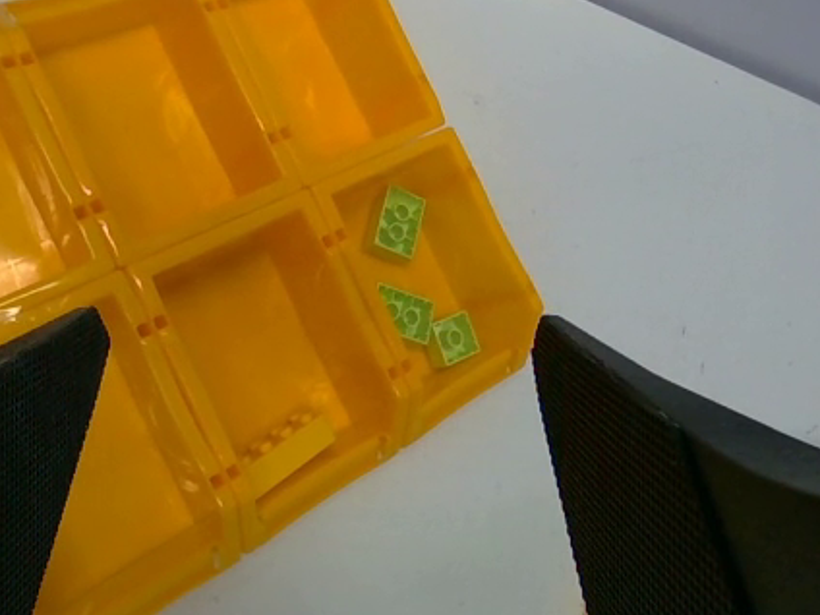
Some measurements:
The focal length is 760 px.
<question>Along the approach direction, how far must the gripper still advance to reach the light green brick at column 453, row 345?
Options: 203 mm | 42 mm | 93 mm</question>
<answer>203 mm</answer>
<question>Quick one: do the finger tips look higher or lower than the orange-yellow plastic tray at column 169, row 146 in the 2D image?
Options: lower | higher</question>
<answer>lower</answer>
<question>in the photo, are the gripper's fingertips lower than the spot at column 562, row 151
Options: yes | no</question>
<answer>yes</answer>
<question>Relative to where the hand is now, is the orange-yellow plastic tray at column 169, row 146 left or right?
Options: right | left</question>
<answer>left</answer>
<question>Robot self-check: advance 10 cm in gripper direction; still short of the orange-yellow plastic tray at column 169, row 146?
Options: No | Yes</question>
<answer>Yes</answer>
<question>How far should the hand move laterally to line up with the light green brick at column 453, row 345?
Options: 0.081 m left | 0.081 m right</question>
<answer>0.081 m right</answer>
